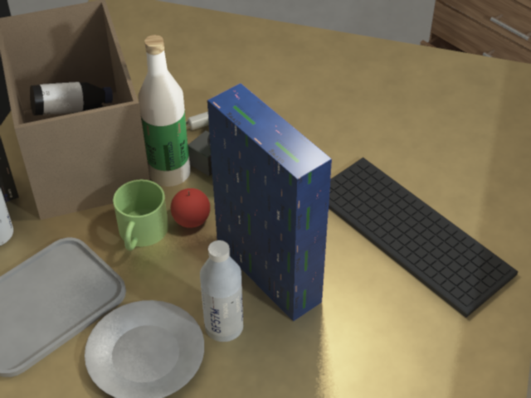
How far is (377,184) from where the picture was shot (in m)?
1.641

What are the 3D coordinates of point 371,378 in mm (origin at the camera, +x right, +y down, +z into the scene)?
(161, 273, 1392)

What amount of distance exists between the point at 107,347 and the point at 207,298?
188 mm

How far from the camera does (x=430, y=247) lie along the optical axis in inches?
60.72

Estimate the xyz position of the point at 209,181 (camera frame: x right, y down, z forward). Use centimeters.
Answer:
(-10.2, -3.3, 167.3)

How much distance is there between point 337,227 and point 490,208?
0.278 meters

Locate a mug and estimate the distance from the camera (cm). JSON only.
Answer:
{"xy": [141, 204], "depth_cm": 161.3}

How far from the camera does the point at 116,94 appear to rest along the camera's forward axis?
183.0cm

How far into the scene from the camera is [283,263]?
4.543 ft

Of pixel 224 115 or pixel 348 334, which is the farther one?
pixel 348 334

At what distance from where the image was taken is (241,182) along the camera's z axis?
53.74 inches

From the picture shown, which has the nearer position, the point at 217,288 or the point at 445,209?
the point at 217,288

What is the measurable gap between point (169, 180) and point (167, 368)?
1.269 feet

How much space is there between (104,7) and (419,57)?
0.661 m

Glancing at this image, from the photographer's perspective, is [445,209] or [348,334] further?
[445,209]

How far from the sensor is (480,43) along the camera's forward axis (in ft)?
8.502

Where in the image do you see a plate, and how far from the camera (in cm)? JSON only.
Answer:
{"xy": [144, 350], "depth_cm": 142.3}

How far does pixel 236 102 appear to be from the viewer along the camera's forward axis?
1.322m

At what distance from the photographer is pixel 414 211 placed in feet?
5.238
